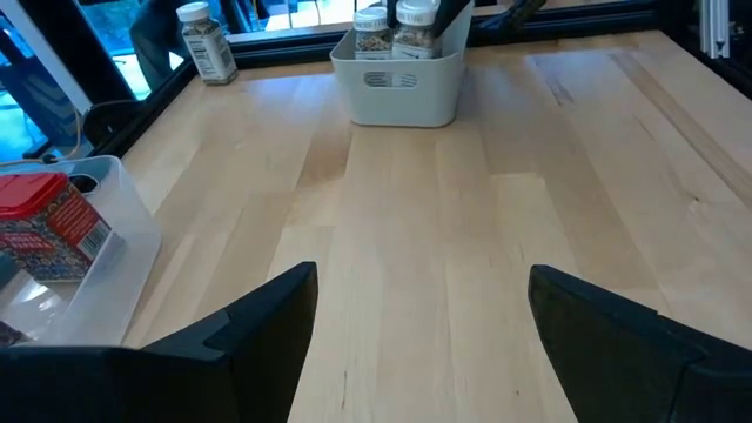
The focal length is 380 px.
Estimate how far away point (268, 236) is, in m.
0.332
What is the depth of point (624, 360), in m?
0.068
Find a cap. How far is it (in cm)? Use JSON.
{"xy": [369, 21], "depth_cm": 37.9}
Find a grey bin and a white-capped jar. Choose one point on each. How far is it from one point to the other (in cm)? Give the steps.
Grey bin: at (401, 93), depth ≈ 39.5 cm
White-capped jar: at (416, 45), depth ≈ 36.4 cm
Difference in the image plane ≈ 3.9 cm
Depth difference = 39.5 - 36.4 = 3.1 cm
Distance = √(difference in the image plane² + depth difference²) = √(3.9² + 3.1²) = 5.0 cm
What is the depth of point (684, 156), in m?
0.341
